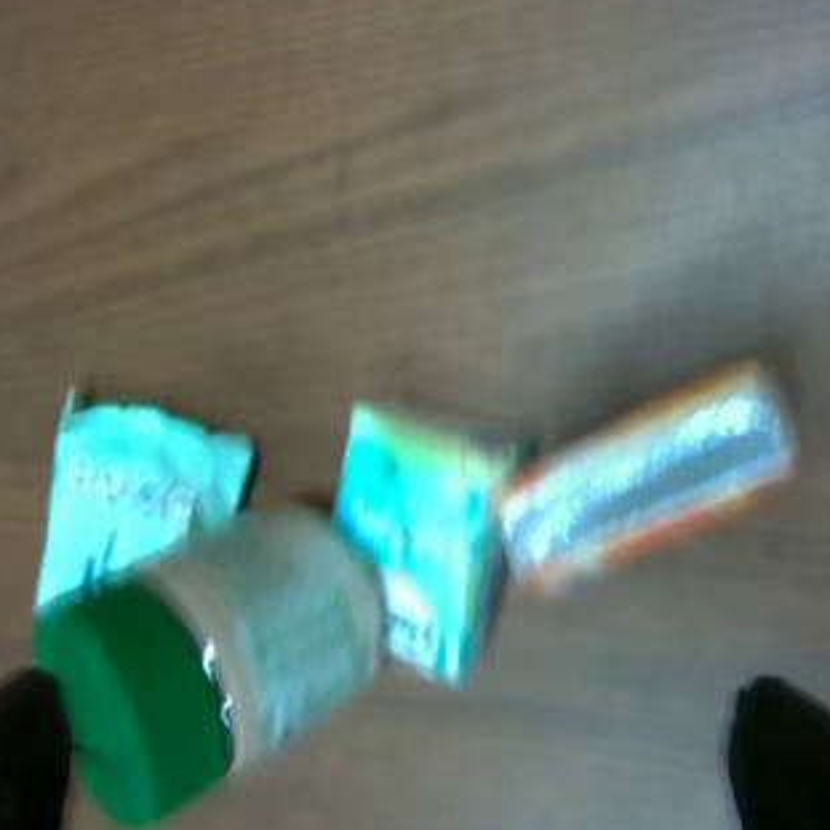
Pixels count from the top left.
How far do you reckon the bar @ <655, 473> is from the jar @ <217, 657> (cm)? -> 12.1
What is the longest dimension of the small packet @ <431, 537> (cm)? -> 7.5
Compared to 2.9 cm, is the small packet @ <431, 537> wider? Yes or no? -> Yes
